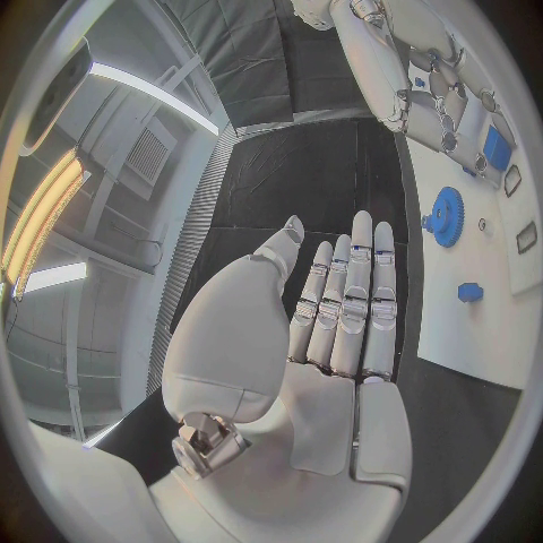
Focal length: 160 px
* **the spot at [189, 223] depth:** 1.4 metres.
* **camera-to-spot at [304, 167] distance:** 0.8 metres.
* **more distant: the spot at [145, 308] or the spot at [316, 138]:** The spot at [145, 308].
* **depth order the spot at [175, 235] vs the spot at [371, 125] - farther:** The spot at [175, 235].
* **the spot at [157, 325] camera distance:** 1.3 metres.
